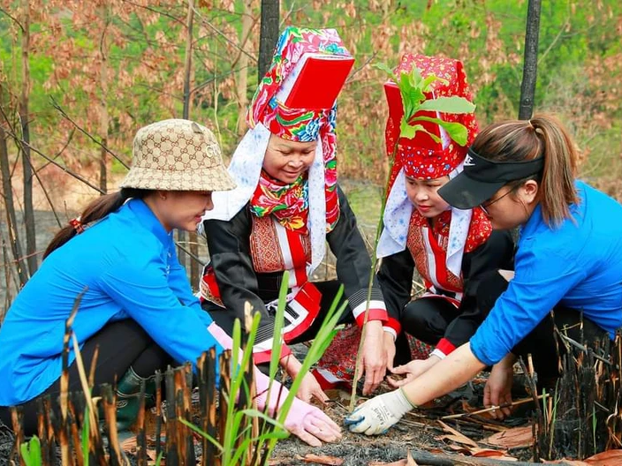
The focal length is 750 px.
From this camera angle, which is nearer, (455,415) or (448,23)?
(455,415)

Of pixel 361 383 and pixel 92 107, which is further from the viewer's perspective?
pixel 92 107

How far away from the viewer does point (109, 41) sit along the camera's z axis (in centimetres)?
858

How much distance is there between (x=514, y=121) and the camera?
2.65m

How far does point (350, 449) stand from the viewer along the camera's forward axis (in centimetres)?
244

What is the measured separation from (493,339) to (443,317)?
2.62ft

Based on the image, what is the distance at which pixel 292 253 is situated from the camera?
3.26m

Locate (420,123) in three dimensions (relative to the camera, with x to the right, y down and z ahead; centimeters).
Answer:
(45, -45, 308)

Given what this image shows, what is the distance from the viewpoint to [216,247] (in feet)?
10.0

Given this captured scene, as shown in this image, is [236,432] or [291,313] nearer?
[236,432]

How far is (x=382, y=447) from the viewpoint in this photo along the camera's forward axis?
2.47 m

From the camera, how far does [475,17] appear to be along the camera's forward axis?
39.0 ft

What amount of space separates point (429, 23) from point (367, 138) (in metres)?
3.27

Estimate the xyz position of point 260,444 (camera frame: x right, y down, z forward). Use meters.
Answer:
(-0.12, 0.50, 1.80)

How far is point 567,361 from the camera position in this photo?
238cm

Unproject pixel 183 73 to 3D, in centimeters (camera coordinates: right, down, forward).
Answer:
(-144, -181, 859)

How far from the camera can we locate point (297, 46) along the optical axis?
9.64ft

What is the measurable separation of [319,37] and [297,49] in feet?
0.43

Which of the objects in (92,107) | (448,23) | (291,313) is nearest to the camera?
(291,313)

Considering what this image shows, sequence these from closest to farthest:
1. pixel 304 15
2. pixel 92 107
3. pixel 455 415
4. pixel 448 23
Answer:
pixel 455 415
pixel 304 15
pixel 92 107
pixel 448 23

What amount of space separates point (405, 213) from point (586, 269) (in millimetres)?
959

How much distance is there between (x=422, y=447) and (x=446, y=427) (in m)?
0.25

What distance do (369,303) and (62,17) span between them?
7.92 metres
